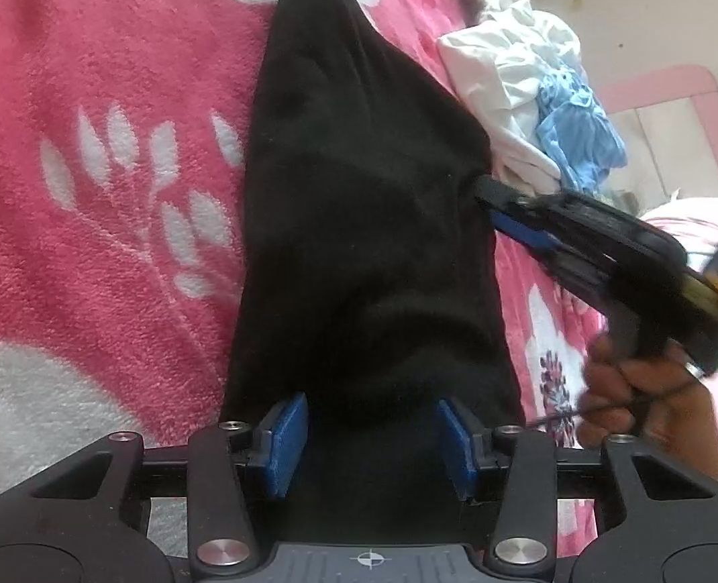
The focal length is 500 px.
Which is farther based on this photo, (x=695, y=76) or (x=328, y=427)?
(x=695, y=76)

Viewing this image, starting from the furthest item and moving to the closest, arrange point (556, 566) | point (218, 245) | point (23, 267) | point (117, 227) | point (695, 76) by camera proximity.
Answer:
point (695, 76), point (218, 245), point (117, 227), point (23, 267), point (556, 566)

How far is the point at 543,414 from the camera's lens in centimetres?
44.7

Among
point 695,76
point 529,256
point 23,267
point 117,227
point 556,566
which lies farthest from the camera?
point 695,76

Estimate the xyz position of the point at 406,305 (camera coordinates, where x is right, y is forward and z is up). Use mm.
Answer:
(18, 189, -5)

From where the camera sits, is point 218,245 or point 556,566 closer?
point 556,566

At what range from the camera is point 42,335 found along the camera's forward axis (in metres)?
0.12

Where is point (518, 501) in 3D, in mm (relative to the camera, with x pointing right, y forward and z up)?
(25, 73, -34)

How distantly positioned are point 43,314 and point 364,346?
0.348 feet

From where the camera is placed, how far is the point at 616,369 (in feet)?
0.91

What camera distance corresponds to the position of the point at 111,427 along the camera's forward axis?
0.409ft

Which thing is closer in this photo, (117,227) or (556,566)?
(556,566)

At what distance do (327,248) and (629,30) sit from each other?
157.5cm

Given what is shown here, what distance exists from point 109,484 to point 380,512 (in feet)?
0.35

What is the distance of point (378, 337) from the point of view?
179 mm

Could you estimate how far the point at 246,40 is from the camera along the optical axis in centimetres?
21.3

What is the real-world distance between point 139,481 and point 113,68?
0.453ft

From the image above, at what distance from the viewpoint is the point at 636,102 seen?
4.019ft

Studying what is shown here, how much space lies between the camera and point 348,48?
23.1 cm

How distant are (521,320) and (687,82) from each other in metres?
1.24

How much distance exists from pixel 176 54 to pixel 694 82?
150.6 centimetres

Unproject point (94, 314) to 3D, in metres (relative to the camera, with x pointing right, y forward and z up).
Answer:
(-0.075, 0.129, -0.006)

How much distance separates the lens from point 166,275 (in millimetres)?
154
